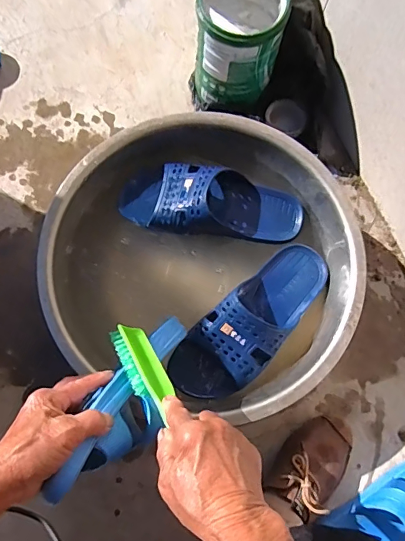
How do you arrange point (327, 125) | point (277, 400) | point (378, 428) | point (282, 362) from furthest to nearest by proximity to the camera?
point (327, 125) > point (378, 428) > point (282, 362) > point (277, 400)

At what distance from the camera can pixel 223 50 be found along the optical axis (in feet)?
2.077

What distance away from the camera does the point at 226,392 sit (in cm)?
54.8

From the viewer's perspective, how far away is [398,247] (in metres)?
0.704

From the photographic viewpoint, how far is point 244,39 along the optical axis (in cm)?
61.5

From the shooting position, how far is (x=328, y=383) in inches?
25.50

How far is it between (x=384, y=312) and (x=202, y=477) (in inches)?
19.16

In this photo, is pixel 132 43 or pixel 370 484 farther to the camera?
pixel 132 43

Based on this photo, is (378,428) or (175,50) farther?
(175,50)

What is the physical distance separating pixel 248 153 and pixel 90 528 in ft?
1.907

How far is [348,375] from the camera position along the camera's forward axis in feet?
2.151

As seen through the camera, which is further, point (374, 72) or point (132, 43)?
point (132, 43)

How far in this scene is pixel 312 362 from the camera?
540 millimetres

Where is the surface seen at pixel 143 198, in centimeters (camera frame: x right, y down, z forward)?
(-8.5, -10.0, 62.0)

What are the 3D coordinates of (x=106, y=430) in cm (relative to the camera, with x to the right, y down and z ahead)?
(-8.2, 13.7, 35.4)

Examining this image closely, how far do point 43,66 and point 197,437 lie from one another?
0.736 meters

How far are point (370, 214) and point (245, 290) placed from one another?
277 millimetres

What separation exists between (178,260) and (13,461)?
0.373 m

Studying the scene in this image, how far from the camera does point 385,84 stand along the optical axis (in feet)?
2.021

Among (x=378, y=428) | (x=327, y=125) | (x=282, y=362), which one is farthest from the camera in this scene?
(x=327, y=125)

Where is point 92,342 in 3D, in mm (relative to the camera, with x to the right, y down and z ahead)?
(-142, 92, 540)

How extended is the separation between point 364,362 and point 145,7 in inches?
28.71

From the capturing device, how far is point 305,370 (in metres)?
0.535
